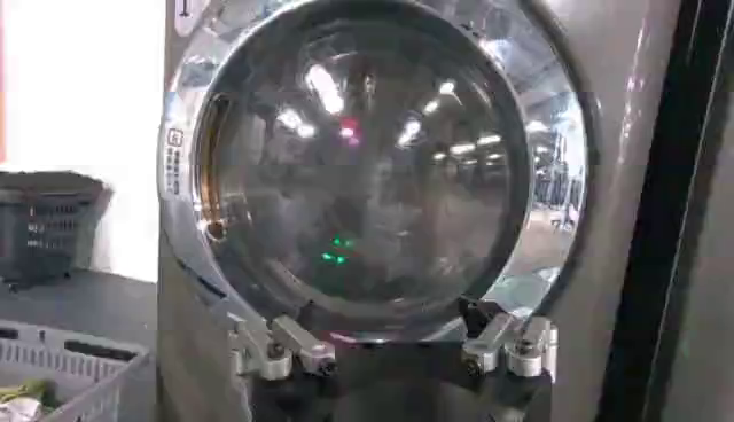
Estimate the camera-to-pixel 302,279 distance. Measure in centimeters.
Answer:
approx. 56.0cm
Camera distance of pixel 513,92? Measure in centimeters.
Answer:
approx. 44.1cm
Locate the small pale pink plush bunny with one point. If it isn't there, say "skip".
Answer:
skip
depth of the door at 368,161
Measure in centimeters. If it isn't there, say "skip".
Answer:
approx. 51.0cm
